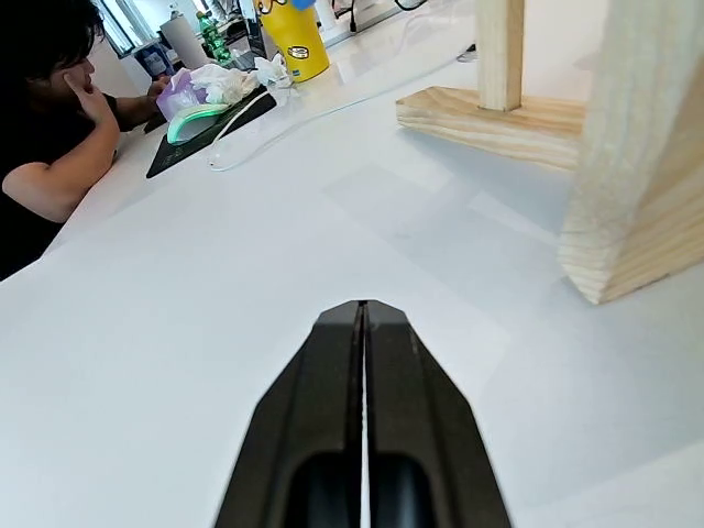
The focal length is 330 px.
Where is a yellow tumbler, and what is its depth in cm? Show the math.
Pixel: (292, 28)
Edge pixels: (275, 43), (317, 29)
Apparent size = √((317 − 275)² + (43 − 29)²) = 44 px
Actual size ≈ 6.9 cm
Distance = focal length × actual size ÷ apparent size = 330 × 6.9 ÷ 44 = 51.8 cm
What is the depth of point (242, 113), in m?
0.563
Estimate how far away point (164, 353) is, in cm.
20.9
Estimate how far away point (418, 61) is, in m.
0.389
